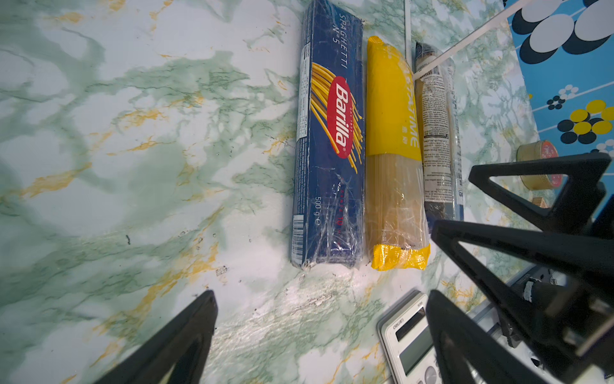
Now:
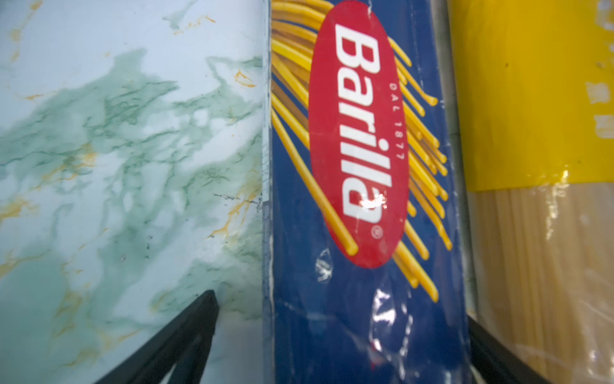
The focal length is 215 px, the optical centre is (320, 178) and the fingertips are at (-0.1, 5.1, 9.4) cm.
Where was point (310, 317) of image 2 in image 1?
[323, 169]
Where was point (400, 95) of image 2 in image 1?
[352, 112]
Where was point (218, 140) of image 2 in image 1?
[268, 110]
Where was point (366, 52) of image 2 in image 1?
[344, 95]
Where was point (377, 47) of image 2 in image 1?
[347, 94]
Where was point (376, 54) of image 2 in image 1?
[347, 97]
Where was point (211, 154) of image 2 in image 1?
[264, 115]
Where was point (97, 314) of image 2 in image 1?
[202, 178]
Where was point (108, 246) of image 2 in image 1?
[209, 147]
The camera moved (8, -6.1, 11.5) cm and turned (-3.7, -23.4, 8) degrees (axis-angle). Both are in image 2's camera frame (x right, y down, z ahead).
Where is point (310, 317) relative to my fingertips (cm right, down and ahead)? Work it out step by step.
In image 1: (323, 169)
Lens distortion: small, but non-square pixels can throw off triangulation
Depth ≈ 5.9 cm
Right of the camera ≈ -0.3 cm
Down from the camera ≈ 3.6 cm
From the fingertips = (right, down, depth) - fingertips = (-0.3, 3.6, 5.9) - (-0.1, 5.1, 9.4) = (-0.2, -1.5, -3.5) cm
Between the fingers? no
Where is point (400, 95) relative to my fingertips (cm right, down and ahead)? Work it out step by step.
In image 1: (352, 112)
Lens distortion: small
Corrected for the turn = (352, 112) rotated by (3.7, 23.4, -8) degrees = (442, 73)
Shift in x = 442 - 400 = 42 px
Pixels from centre = 442 - 320 = 122 px
Depth = (focal length × move right - pixels from centre × move ahead) / shift = (215 × 8 - 122 × 11.5) / 42 = (1720 - 1403) / 42 = 317 / 42 = 7.5 cm
Right of the camera ≈ 2.8 cm
Down from the camera ≈ -2.7 cm
From the fingertips = (right, down, depth) - fingertips = (2.8, -2.7, 7.5) - (-0.1, 5.1, 9.4) = (2.9, -7.8, -1.9) cm
Between the fingers? no
